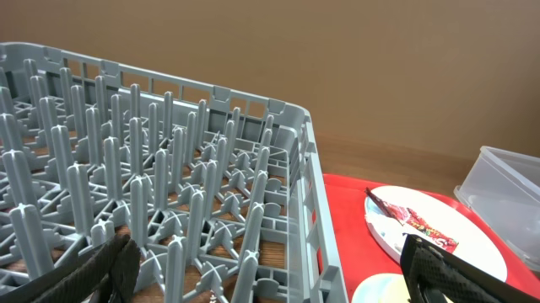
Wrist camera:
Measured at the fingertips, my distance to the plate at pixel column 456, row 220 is 436 mm.
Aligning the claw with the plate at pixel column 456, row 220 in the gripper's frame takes 285 mm right and 205 mm down.
